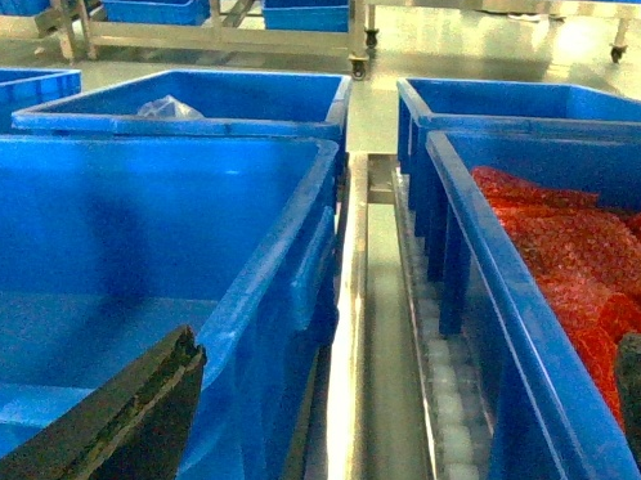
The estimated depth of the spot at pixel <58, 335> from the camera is 18.8 in.
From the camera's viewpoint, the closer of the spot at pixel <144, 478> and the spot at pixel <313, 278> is the spot at pixel <144, 478>.
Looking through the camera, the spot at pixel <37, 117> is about 22.1 in away.
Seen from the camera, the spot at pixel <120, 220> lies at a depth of 19.1 in.
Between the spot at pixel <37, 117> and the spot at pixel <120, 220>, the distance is 6.9 in.
